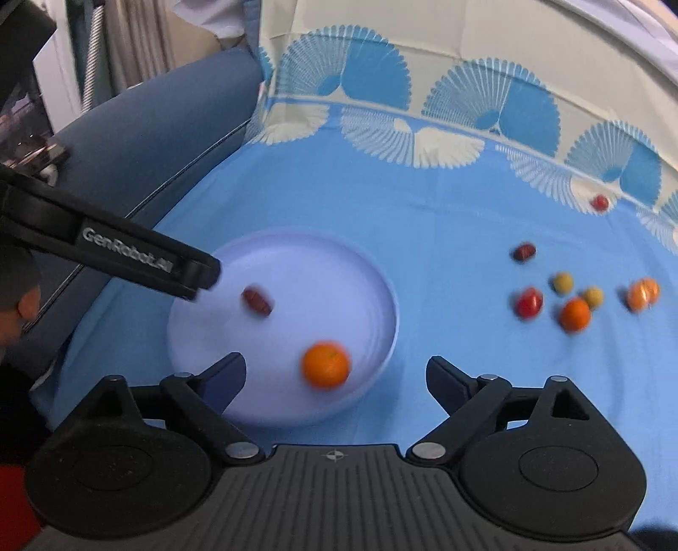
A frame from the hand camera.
Suppose something hits the red fruit at x=528, y=304 on the side next to the orange at x=326, y=362. Does the red fruit at x=528, y=304 move right or left in the image? Answer in JSON.
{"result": "right"}
Would pushing the red fruit at x=528, y=304 to the right, as seen from the camera, move it toward the orange at x=326, y=362? Answer in JSON.
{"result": "no"}
